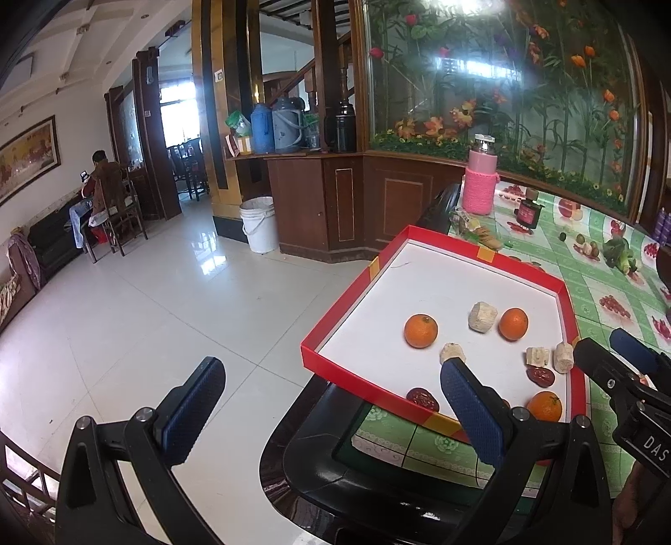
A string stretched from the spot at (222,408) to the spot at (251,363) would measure 10 in.
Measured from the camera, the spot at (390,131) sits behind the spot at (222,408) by 15 in.
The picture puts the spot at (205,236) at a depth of 88 in.
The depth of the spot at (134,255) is 83 in.
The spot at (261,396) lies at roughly 37 in from the camera.
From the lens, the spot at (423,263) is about 13 in away.
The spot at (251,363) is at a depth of 43 in.
